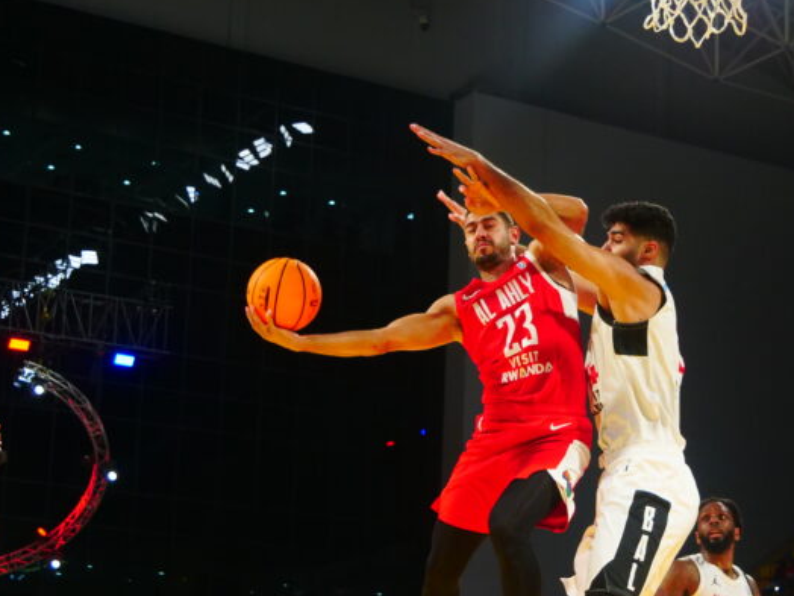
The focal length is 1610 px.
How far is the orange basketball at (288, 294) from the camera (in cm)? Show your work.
Opposite edges: (246, 295), (322, 295)
Real span ≈ 31.5 cm
Span in pixels = 322 - 246 = 76 px
Depth = focal length * real span / span in pixels = 1610 * 31.5 / 76 = 667.3 cm
